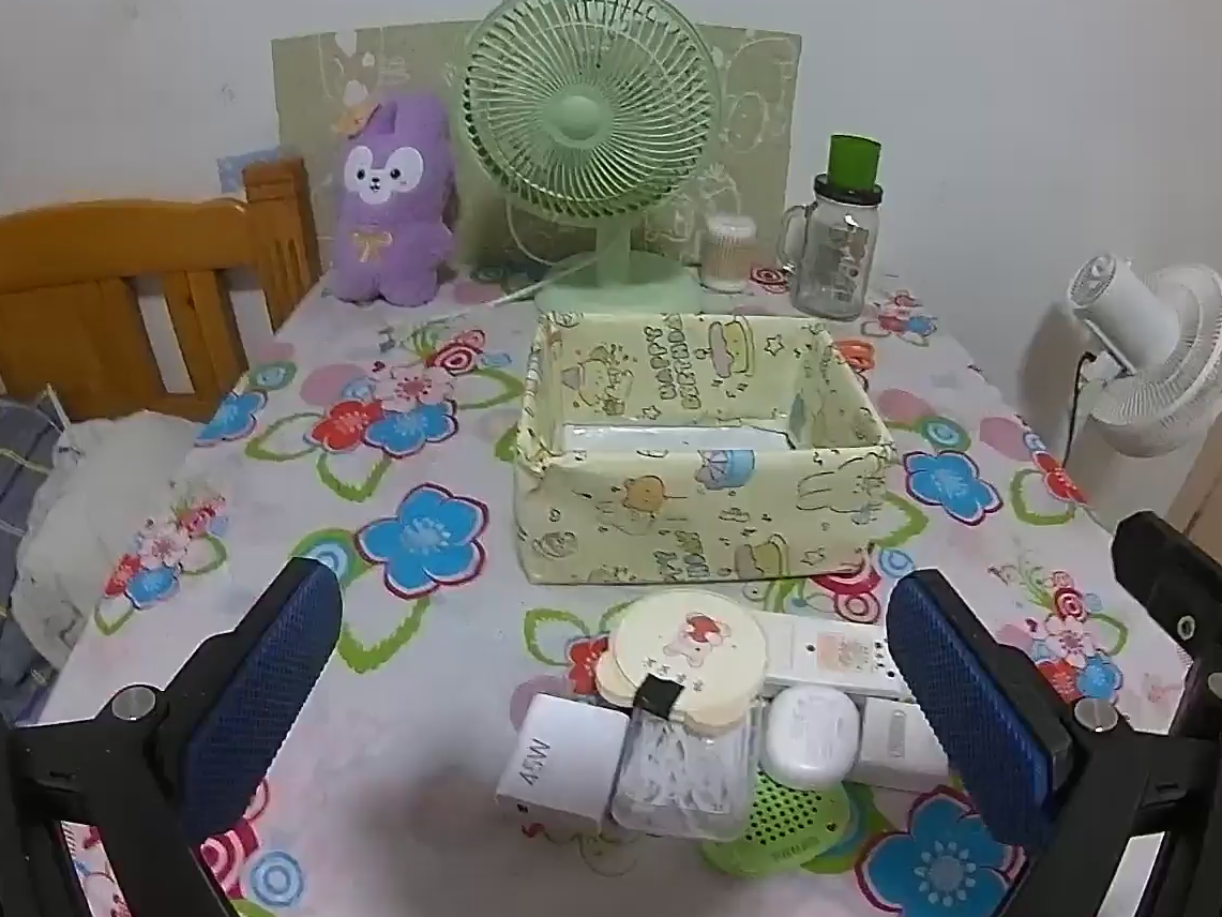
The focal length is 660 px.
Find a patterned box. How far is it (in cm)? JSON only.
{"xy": [653, 514], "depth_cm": 32.9}
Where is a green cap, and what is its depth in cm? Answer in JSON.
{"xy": [849, 151], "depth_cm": 58.5}
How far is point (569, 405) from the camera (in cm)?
46.9
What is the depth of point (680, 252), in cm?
77.5
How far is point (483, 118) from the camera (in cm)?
50.9
